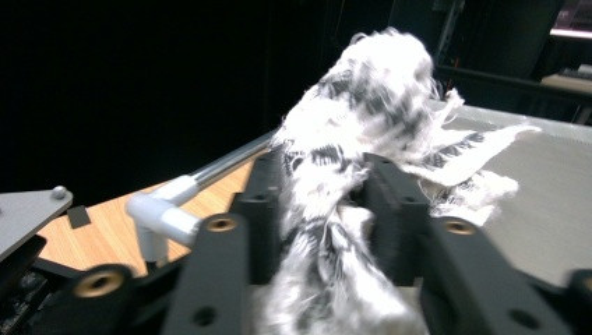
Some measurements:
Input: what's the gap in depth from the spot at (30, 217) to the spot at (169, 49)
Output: approx. 0.931m
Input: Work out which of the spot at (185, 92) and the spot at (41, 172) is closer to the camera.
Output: the spot at (41, 172)
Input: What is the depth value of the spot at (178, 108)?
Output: approx. 1.173m
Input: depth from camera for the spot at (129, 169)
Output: approx. 1.120m
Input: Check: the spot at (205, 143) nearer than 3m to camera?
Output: yep
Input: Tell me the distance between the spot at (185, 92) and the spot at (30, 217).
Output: approx. 1.126m
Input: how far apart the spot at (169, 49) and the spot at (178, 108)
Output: approx. 0.216m
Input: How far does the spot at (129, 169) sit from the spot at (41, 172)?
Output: approx. 0.257m
